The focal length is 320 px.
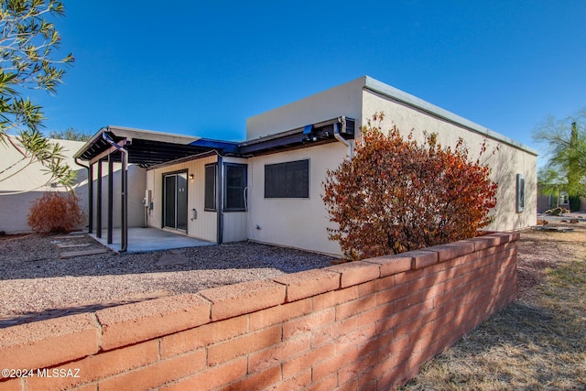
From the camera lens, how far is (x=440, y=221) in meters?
3.96

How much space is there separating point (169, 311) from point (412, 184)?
3.28 m

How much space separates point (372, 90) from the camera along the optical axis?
705 cm

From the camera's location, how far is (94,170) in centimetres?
1317

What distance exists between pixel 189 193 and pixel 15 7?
6947 millimetres

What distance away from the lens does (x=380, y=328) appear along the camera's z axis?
2229mm

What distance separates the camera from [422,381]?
2.47 m

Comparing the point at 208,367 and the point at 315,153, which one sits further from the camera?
the point at 315,153

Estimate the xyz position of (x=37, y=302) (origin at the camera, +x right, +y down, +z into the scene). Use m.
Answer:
(-3.30, 1.38, 4.10)

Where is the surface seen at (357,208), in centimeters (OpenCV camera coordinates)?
(82, 16, 404)

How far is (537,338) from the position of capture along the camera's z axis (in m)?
3.19

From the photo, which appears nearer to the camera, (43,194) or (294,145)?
(294,145)

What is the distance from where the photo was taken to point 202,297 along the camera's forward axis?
147 cm

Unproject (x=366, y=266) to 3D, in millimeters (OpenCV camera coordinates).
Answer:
(498, 476, 2146)

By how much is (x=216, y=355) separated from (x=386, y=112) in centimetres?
705

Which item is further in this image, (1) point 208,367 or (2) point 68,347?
(1) point 208,367

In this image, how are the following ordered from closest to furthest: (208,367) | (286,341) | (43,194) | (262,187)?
(208,367)
(286,341)
(262,187)
(43,194)

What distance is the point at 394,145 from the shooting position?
407cm

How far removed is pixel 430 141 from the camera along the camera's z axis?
14.0ft

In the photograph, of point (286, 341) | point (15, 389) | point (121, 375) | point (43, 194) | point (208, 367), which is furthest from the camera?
point (43, 194)

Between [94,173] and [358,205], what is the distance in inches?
499

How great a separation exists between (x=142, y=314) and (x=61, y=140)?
1424 cm

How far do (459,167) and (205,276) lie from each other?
4.26m
